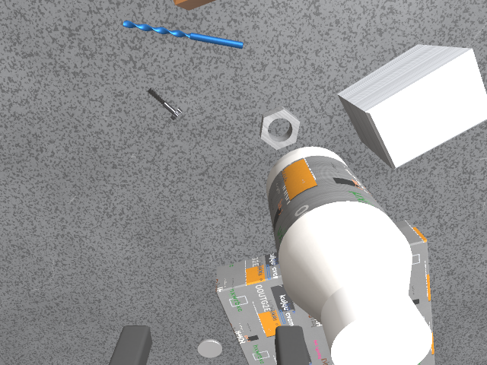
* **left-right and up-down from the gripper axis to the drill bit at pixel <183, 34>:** Left by 19 mm and up by 93 mm.
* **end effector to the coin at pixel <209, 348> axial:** 91 mm.
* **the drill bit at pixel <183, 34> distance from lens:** 156 mm.
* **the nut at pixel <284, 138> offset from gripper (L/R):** Right by 33 mm.
